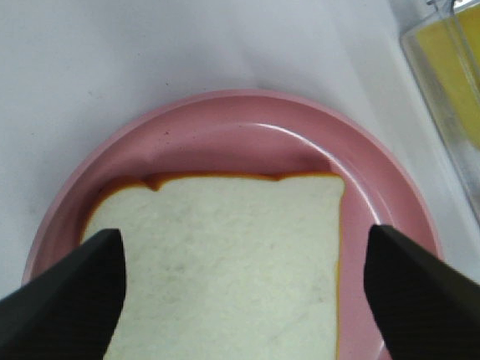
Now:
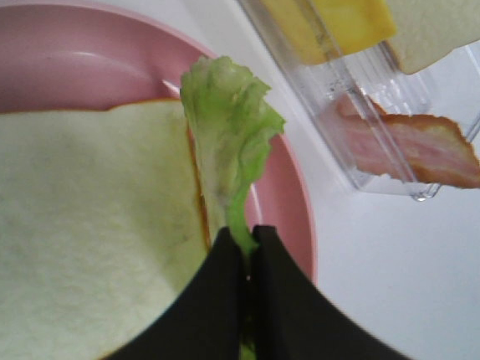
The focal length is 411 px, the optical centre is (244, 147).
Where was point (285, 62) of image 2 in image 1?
[450, 138]
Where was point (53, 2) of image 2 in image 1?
[253, 91]
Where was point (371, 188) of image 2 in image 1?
out of view
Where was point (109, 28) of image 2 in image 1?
[291, 110]
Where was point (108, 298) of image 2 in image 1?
[251, 334]
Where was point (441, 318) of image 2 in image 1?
out of view
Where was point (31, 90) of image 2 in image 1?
[222, 149]
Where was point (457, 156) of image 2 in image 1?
out of view
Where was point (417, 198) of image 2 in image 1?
out of view
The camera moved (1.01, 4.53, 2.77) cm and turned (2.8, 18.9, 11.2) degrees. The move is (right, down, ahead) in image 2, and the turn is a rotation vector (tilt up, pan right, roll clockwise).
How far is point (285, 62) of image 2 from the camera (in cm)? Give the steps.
Same point in image 1: (450, 138)
Lens distortion: small
With the camera's turn undone = (450, 138) rotated by (-2.8, -18.9, -11.2) degrees = (297, 135)
Parallax in y = 135 - 62 = 73 px
Pixels from centre = 135 - 147 = -12 px
Depth = (focal length * move down - pixels from centre * move ahead) / parallax = (411 * 4.53 - (-12) * 2.77) / 73 = (1861.83 - (-33.24)) / 73 = 1895.07 / 73 = 26.0 cm
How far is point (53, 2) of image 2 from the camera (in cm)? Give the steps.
Same point in image 1: (253, 91)
Lens distortion: small
With the camera's turn undone = (253, 91) rotated by (-2.8, -18.9, -11.2) degrees = (105, 122)
Parallax in y = 122 - 2 = 120 px
Pixels from centre = 122 - 147 = -25 px
Depth = (focal length * move down - pixels from centre * move ahead) / parallax = (411 * 4.53 - (-25) * 2.77) / 120 = (1861.83 - (-69.25)) / 120 = 1931.08 / 120 = 16.1 cm
